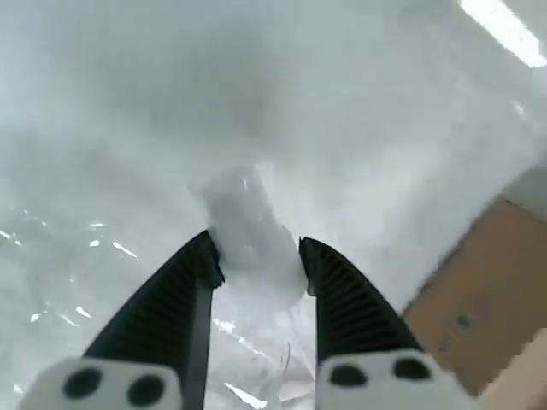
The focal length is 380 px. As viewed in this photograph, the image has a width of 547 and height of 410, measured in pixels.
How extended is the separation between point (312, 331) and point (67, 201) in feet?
0.387

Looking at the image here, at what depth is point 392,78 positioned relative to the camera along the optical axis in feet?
0.456

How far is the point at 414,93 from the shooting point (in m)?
0.142

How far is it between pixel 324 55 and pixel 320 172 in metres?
0.043

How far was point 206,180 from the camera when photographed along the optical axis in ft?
0.487

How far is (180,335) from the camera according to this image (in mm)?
89

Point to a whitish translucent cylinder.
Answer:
[242, 200]

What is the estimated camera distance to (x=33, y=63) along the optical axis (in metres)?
0.129

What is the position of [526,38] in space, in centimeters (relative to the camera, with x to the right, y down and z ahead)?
(8.7, -6.0, 13.7)

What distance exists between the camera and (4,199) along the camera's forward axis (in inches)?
5.74

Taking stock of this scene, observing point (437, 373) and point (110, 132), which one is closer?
point (437, 373)

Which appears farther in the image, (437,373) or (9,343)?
(9,343)

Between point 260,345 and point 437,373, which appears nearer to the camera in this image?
point 437,373

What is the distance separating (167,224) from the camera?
0.506 ft

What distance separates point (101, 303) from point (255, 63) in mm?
118

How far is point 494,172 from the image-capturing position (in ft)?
0.513

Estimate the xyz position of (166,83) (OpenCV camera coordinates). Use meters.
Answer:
(-0.040, -0.042, 0.134)

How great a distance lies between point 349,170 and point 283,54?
50 millimetres
